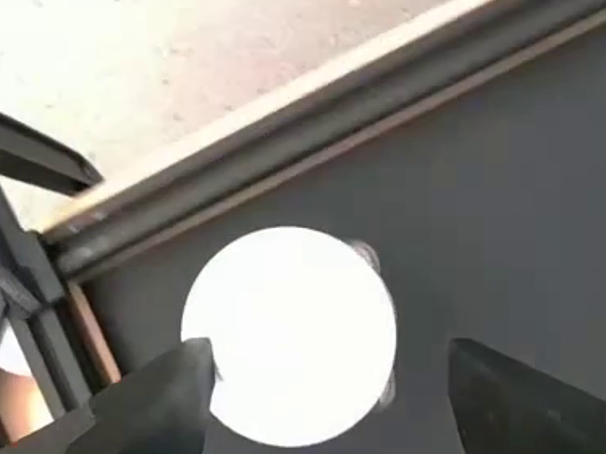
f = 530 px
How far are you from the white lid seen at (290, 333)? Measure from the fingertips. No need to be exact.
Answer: About 1 cm.
